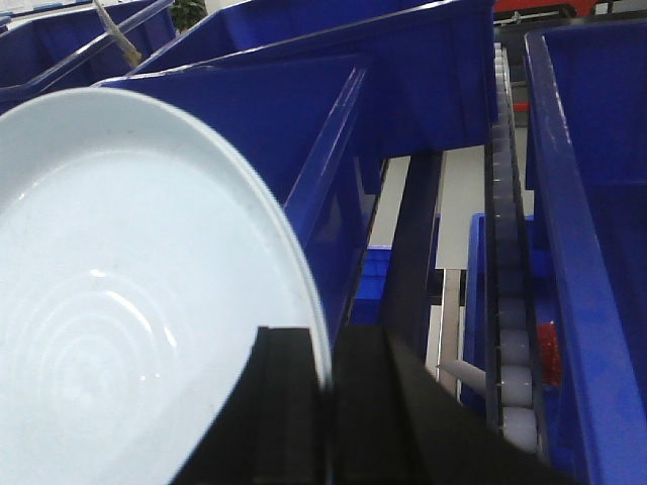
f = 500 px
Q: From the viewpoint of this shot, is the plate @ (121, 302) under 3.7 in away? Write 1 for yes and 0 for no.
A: 0
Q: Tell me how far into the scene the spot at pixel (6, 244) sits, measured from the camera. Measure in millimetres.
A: Roughly 175 mm.
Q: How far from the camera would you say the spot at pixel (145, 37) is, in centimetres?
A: About 96.3 cm.
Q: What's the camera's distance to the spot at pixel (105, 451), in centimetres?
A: The spot at pixel (105, 451) sits about 15.3 cm away.
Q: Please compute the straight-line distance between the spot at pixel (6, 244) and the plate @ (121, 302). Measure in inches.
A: ~2.0 in
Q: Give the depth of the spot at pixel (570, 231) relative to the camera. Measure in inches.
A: I'd estimate 9.8 in.
